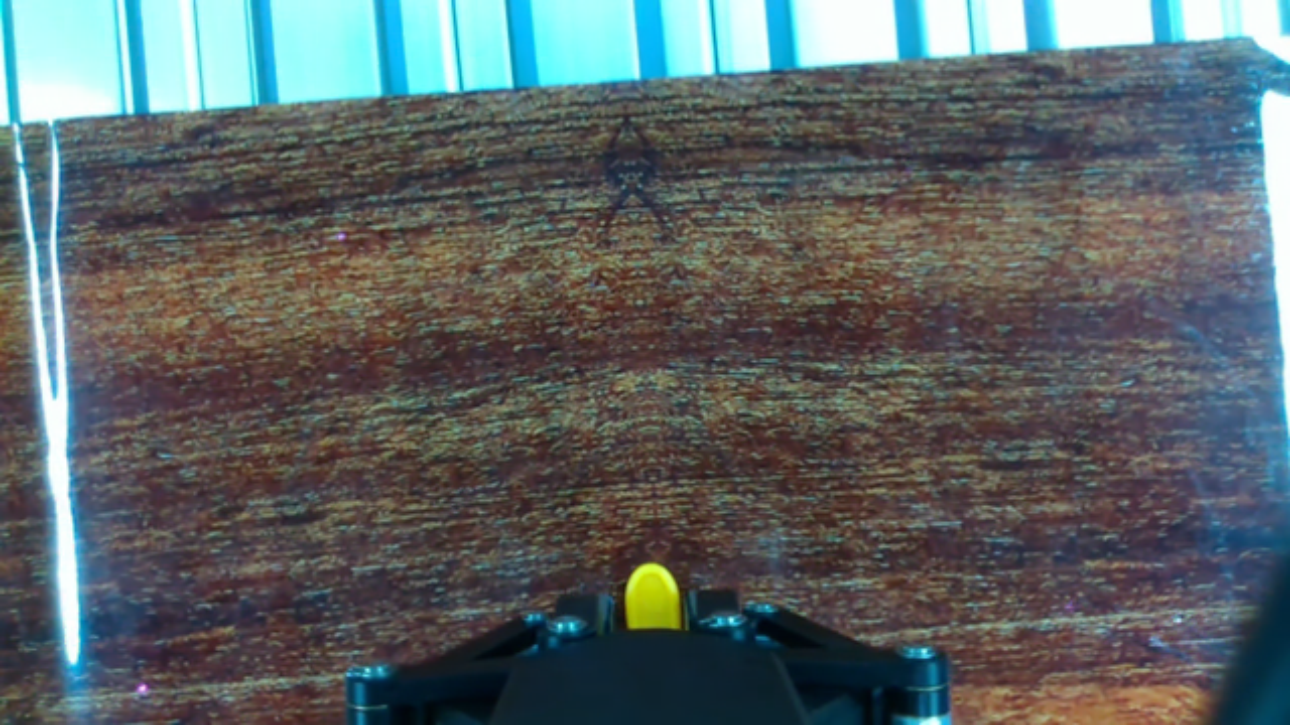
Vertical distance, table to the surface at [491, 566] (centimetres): 0.0
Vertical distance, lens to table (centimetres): 27.3
